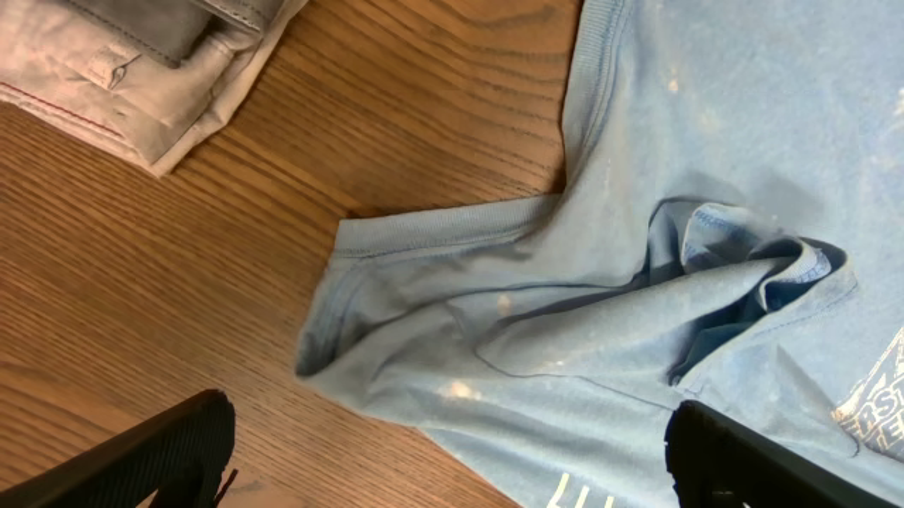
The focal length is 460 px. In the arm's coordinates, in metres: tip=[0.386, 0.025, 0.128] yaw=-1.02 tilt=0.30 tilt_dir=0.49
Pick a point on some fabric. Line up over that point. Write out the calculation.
Fabric: pixel (523, 323)
Spot straight below the gripper: (446, 283)
Offset right in the image ≈ 0.037 m
Offset up in the image ≈ -0.018 m
Image right, in the arm's axes = (cos(yaw), sin(yaw)) = (cos(-1.02), sin(-1.02)) = (0.523, -0.852)
Image up, in the arm's axes = (-sin(yaw), cos(yaw)) = (0.852, 0.523)
Move = offset right × image right + offset up × image up = 0.037 × (0.523, -0.852) + (-0.018) × (0.852, 0.523) = (0.004, -0.041) m
Target = tip + move = (0.386, 0.025) + (0.004, -0.041) = (0.390, -0.016) m
Length of the move = √(0.004² + (-0.041)²) = 0.041 m
Already lined up (within 0.02 m)? 0.041 ≥ 0.02, so no
